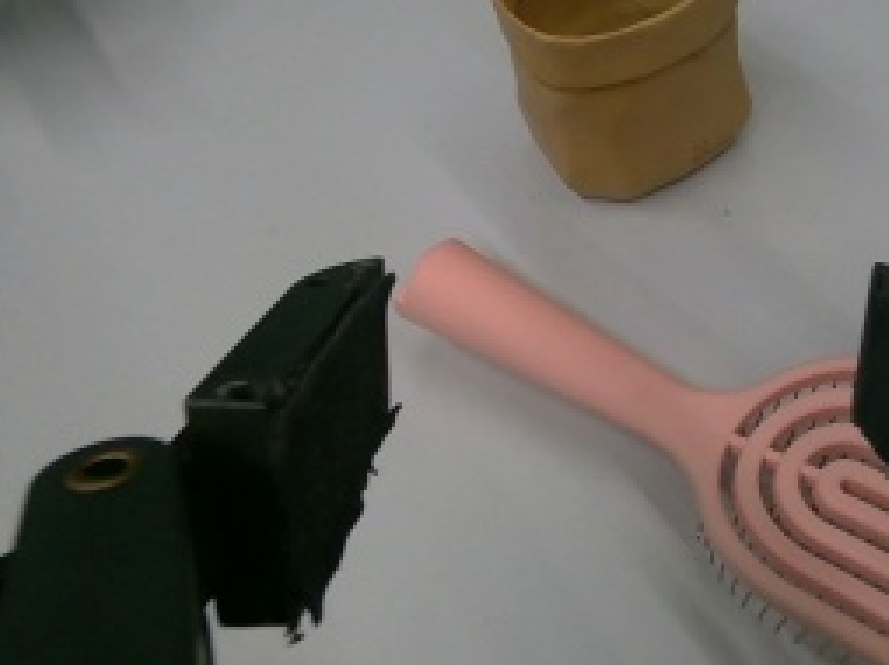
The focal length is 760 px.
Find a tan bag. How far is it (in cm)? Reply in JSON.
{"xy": [617, 54], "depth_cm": 22.4}
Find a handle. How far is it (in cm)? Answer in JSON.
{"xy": [463, 299], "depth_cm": 23.1}
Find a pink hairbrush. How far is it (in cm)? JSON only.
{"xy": [813, 533], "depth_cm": 17.8}
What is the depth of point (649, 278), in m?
0.260
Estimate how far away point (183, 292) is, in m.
0.292
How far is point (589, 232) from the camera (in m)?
0.275
